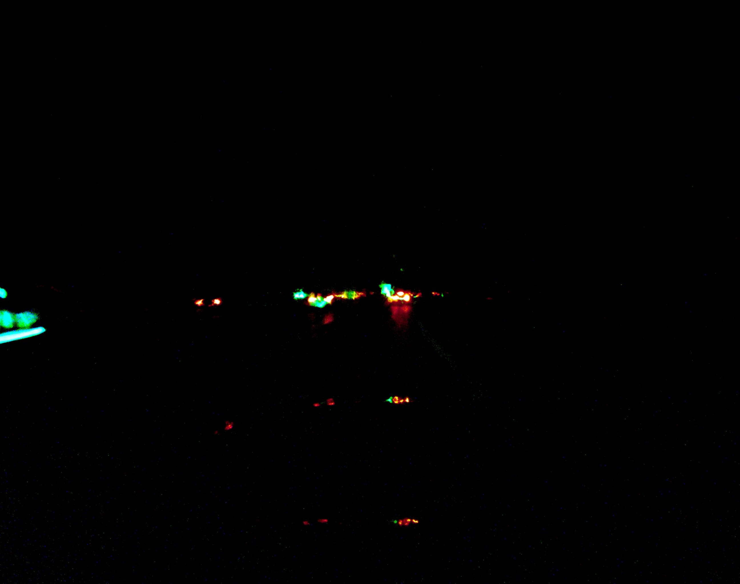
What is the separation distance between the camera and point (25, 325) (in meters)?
12.0

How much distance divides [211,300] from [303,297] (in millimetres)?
6399

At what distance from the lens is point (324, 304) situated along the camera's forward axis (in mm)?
21529

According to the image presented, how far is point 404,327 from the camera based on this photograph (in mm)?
11619

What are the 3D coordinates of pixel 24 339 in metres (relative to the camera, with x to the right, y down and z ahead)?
(-11.99, 1.67, 9.46)

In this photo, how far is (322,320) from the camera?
49.4 feet

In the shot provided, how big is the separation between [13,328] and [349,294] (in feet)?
146

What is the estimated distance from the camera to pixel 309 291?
21529mm

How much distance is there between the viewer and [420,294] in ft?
180

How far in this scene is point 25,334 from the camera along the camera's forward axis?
37.4 feet

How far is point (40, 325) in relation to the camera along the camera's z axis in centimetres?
1259

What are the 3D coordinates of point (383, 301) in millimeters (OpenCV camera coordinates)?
(2030, 2784, 68880)

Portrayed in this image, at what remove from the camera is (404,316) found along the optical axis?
1654 centimetres

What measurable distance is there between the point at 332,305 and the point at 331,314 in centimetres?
327

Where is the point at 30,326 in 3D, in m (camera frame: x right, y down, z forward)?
(-15.02, 1.55, 12.05)
